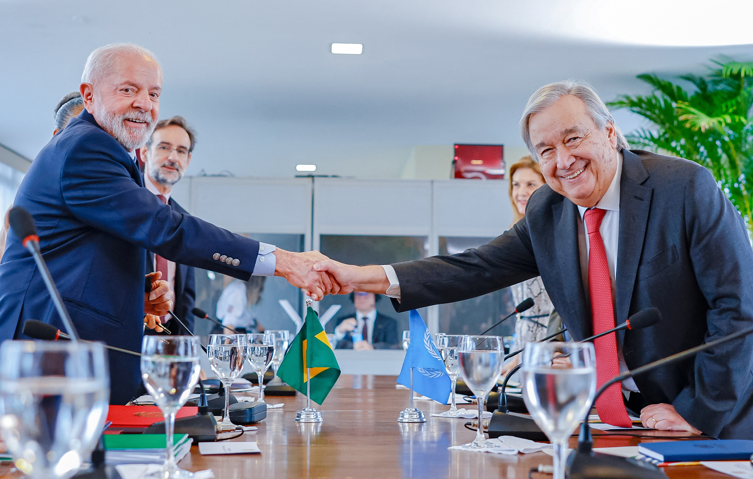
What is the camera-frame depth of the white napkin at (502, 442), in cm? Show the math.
Edges: (448, 447), (552, 447)
Real span parallel to the image plane: about 17.2 cm
Apparent span = 552 - 448 = 104 px
Focal length: about 600 px
Distance from the camera = focal length * real span / apparent span = 600 * 17.2 / 104 = 99.2 cm
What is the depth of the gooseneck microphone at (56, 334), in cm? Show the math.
Edges: (26, 320), (139, 356)
Real span parallel to the image plane: about 19.1 cm
Apparent span = sqrt((139 - 26)^2 + (356 - 320)^2) = 119 px
Distance from the camera = focal length * real span / apparent span = 600 * 19.1 / 119 = 96.3 cm
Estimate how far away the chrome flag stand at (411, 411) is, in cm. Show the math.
Edges: (413, 367), (399, 422)
Real span parallel to the image plane: about 12.2 cm
Apparent span = sqrt((413 - 399)^2 + (422 - 367)^2) = 57 px
Distance from the camera = focal length * real span / apparent span = 600 * 12.2 / 57 = 128.4 cm
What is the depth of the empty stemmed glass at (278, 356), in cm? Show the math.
Edges: (276, 330), (276, 377)
Real span parallel to the image plane: about 15.9 cm
Apparent span = 377 - 330 = 47 px
Distance from the camera = focal length * real span / apparent span = 600 * 15.9 / 47 = 203.0 cm
